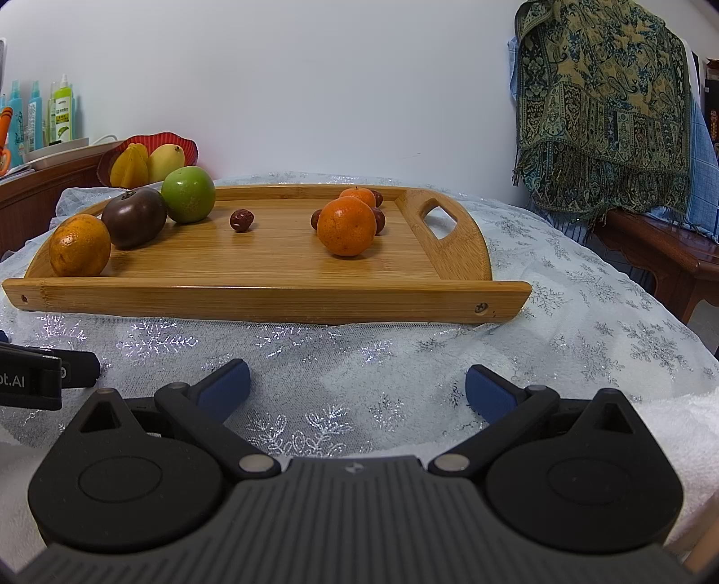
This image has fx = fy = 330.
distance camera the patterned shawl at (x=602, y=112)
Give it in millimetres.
Maybe 524 millimetres.

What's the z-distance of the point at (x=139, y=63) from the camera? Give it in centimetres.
Its depth is about 55.3 centimetres.

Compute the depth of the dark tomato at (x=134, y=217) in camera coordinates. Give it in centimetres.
Close to 23.4 centimetres.

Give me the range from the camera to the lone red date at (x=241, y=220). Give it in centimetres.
About 27.8 centimetres.

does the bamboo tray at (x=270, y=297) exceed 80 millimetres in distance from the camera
Yes.

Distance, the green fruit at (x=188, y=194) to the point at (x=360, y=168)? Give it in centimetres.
Straight line: 48.9 centimetres.

